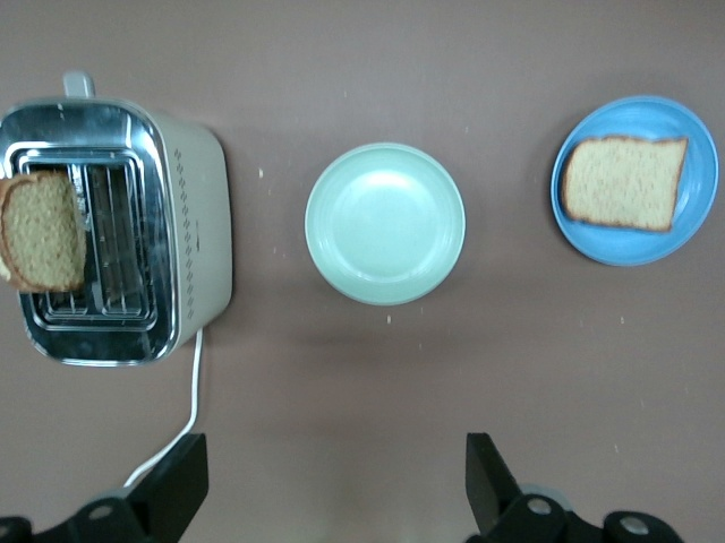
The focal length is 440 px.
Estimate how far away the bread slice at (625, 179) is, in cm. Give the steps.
Physical span ≈ 13.8 cm
Opposite edges: (564, 172), (678, 186)
Span in pixels = sqrt((678 - 564)^2 + (186 - 172)^2) = 115 px
Depth = focal length * physical span / span in pixels = 440 * 13.8 / 115 = 52.8 cm
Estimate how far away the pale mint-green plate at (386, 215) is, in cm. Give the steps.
Physical span ≈ 20.4 cm
Opposite edges: (385, 143), (385, 304)
Span in pixels = 304 - 143 = 161 px
Depth = focal length * physical span / span in pixels = 440 * 20.4 / 161 = 55.8 cm
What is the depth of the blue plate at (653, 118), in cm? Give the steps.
Physical span ≈ 20.3 cm
Opposite edges: (634, 96), (634, 265)
Span in pixels = 265 - 96 = 169 px
Depth = focal length * physical span / span in pixels = 440 * 20.3 / 169 = 52.9 cm
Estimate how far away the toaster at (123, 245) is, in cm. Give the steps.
Physical span ≈ 24.4 cm
Opposite edges: (102, 98), (140, 363)
Span in pixels = sqrt((140 - 102)^2 + (363 - 98)^2) = 268 px
Depth = focal length * physical span / span in pixels = 440 * 24.4 / 268 = 40.1 cm
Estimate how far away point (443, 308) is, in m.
0.59
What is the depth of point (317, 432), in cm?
63.9
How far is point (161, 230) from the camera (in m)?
0.40
